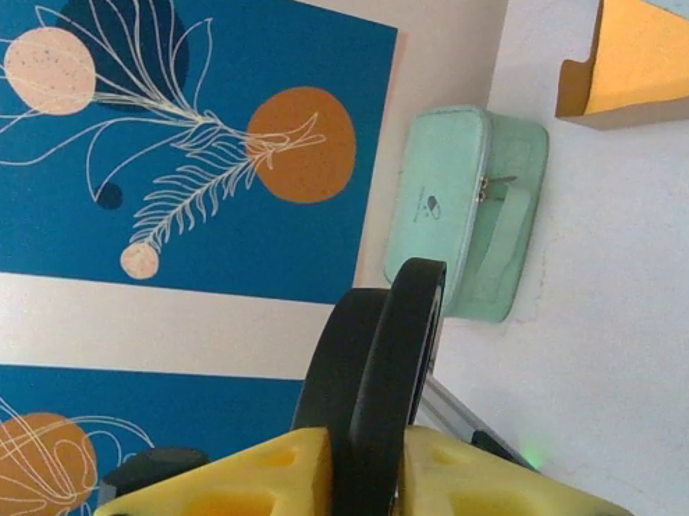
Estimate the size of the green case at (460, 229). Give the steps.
Actual size ≈ 23.4 cm
Edge pixels: (444, 311), (485, 111)
Apparent size = √((485 - 444)² + (311 - 111)²) = 204 px
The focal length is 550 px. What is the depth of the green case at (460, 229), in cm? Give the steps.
Depth = focal length · actual size / apparent size = 550 · 23.4 / 204 = 63.1 cm
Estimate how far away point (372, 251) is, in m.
0.83
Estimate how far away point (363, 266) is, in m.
0.83
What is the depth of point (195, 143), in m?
0.73
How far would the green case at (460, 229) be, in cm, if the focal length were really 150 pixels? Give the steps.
Depth = focal length · actual size / apparent size = 150 · 23.4 / 204 = 17.2 cm
